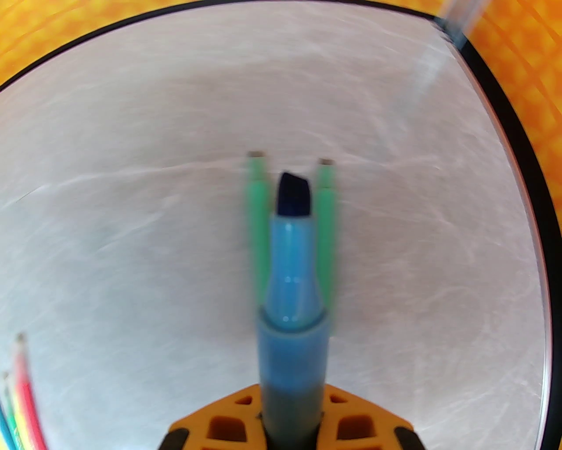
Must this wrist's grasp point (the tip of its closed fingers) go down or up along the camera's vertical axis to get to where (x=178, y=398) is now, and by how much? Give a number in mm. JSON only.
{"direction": "down", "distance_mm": 51}

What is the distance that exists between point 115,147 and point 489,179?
1.072ft

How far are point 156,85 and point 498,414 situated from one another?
1.384 feet

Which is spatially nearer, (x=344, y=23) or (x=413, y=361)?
(x=413, y=361)

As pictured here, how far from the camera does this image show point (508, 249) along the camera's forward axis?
200mm

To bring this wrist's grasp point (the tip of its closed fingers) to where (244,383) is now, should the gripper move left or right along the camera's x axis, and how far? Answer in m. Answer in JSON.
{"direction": "left", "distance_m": 0.027}

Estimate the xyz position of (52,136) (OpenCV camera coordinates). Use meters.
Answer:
(-0.232, -0.106, 0.203)

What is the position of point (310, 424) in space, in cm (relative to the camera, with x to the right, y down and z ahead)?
(0.7, 4.7, 6.6)

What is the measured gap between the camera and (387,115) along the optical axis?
0.221 metres

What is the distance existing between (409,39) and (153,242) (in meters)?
0.344

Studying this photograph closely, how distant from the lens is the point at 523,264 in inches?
7.78

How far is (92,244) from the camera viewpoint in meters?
0.181

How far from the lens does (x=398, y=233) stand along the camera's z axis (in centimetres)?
19.6

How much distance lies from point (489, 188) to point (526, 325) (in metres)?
0.130

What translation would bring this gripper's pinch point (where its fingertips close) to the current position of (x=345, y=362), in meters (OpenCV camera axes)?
(0.036, 0.026, 0.083)

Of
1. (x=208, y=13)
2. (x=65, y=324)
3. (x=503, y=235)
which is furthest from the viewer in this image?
(x=208, y=13)

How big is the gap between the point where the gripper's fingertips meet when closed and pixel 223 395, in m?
0.097

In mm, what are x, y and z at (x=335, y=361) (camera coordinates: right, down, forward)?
(32, 74, 173)

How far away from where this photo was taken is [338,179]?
20.3 centimetres

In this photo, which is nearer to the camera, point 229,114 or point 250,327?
point 250,327

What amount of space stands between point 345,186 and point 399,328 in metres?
0.104

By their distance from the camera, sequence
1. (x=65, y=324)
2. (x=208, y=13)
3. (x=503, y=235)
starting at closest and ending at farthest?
(x=65, y=324) < (x=503, y=235) < (x=208, y=13)

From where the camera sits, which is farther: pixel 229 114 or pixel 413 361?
pixel 229 114

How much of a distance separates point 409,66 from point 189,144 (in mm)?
232

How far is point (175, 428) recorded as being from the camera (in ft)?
0.202

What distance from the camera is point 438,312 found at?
0.184 metres

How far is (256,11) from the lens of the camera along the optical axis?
25.4cm
